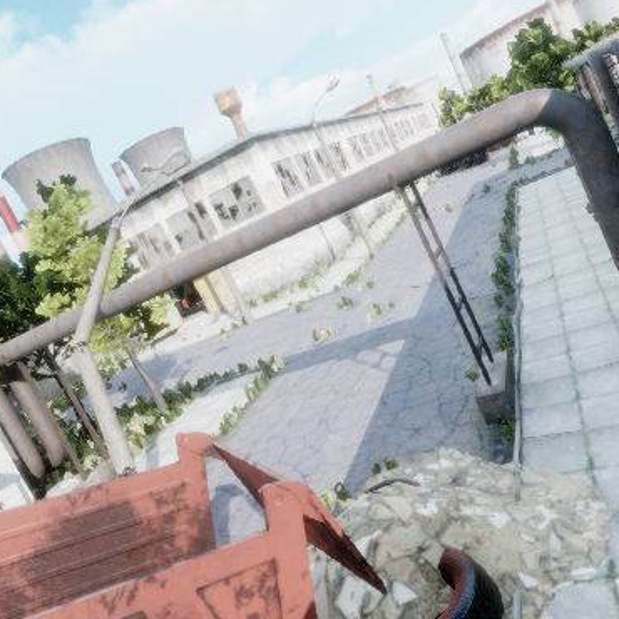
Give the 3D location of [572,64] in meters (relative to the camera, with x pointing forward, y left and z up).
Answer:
(32.38, -15.71, 14.85)

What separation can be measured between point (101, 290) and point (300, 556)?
9.78 m

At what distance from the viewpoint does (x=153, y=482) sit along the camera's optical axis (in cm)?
760

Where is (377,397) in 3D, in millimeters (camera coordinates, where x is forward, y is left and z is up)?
(14031, -1671, -2180)

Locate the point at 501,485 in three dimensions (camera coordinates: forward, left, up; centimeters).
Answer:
(885, -296, -272)

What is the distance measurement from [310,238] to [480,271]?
17390mm

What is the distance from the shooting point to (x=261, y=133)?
33588 mm

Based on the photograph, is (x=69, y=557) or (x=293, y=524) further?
(x=69, y=557)

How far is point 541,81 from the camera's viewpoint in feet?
139

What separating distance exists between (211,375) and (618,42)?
2390cm

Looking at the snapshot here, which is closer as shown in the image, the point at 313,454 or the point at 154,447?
the point at 313,454

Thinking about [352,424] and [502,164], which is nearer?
[352,424]

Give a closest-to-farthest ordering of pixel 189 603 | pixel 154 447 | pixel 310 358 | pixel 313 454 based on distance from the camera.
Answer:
pixel 189 603 → pixel 313 454 → pixel 154 447 → pixel 310 358

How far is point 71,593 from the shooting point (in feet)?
23.1

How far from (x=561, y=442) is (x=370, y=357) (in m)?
8.03

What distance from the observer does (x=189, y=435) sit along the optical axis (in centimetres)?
784

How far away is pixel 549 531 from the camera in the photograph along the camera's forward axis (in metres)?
7.47

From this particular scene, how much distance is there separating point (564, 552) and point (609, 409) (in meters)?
3.28

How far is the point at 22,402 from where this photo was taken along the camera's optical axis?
673 inches

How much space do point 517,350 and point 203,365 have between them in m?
17.1

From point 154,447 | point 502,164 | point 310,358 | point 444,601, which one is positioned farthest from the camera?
point 502,164

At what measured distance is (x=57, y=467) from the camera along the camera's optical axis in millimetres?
17905

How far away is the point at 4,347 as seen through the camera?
49.5 ft
